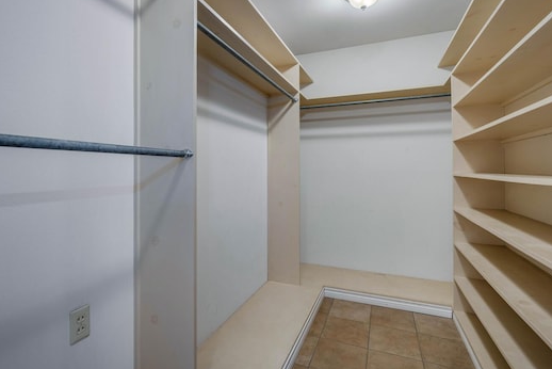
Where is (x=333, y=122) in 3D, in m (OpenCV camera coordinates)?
(0.64, -0.72, 2.88)

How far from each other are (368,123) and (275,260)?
5.74ft

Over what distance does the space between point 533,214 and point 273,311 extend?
72.0 inches

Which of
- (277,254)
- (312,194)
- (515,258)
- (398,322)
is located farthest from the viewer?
(312,194)

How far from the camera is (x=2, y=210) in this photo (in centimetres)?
70

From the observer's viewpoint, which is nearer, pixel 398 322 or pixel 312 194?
pixel 398 322

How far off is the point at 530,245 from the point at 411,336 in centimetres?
117

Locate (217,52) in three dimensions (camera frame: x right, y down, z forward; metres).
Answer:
(-0.37, -0.83, 1.54)

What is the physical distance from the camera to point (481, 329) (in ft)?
6.01

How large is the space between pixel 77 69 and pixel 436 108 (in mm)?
2855

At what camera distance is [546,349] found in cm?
129

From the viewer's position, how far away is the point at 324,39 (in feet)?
8.16

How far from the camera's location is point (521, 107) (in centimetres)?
164

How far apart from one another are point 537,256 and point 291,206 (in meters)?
1.63

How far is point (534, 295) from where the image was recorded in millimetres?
1202

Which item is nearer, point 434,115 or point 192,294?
point 192,294

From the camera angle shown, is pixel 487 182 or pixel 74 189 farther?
pixel 487 182

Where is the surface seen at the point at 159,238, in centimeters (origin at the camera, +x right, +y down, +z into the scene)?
(-49, 22, 105)

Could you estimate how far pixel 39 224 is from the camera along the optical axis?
0.78 meters

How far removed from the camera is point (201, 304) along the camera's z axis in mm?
1596

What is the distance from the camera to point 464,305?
6.69ft

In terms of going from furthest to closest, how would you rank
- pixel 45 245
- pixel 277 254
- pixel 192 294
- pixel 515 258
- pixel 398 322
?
pixel 277 254 → pixel 398 322 → pixel 515 258 → pixel 192 294 → pixel 45 245

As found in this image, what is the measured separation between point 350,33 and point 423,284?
2503 mm
